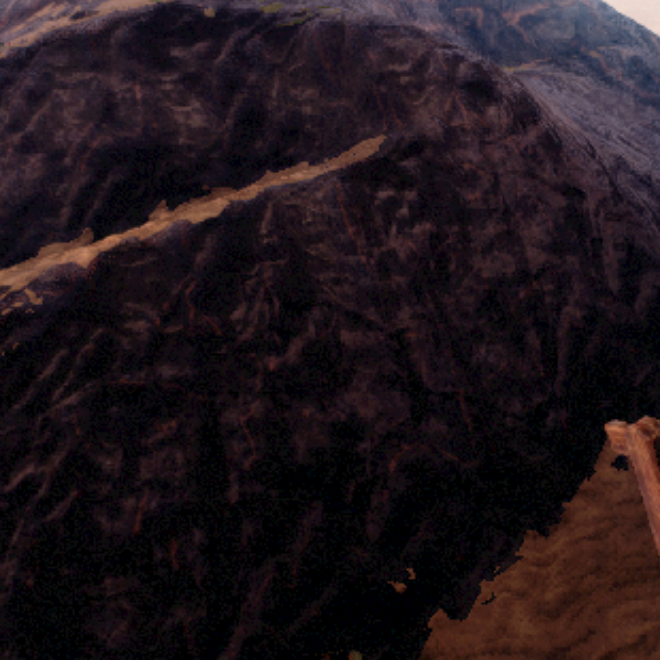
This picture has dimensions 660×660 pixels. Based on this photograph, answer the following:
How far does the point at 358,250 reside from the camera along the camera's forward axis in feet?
23.1

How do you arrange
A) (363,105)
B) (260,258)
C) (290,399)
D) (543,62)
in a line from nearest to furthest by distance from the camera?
(290,399)
(260,258)
(363,105)
(543,62)

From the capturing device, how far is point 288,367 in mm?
6332

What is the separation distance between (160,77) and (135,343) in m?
4.91

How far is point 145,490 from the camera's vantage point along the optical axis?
5481mm

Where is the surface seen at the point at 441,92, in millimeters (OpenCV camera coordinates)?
(1477, -3071, 8570)

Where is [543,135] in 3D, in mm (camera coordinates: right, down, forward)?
(2788, -2526, 8417)

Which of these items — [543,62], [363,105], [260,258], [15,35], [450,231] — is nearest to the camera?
[260,258]

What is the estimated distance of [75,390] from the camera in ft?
19.4

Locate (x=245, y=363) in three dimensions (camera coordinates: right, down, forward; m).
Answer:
(-0.70, 0.28, 6.23)

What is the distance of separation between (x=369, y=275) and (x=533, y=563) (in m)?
3.14

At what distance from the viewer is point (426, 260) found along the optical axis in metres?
7.30

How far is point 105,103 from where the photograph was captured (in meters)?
9.44

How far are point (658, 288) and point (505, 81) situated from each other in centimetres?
338

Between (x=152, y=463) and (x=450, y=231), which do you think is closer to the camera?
(x=152, y=463)

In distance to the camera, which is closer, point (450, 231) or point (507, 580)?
point (507, 580)

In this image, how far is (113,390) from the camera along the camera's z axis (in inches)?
233

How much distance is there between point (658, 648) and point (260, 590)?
2849 mm

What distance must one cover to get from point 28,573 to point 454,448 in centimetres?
359

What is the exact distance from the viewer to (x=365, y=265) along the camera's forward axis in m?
6.98

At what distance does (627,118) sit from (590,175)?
14.0 meters

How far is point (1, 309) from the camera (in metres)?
6.58
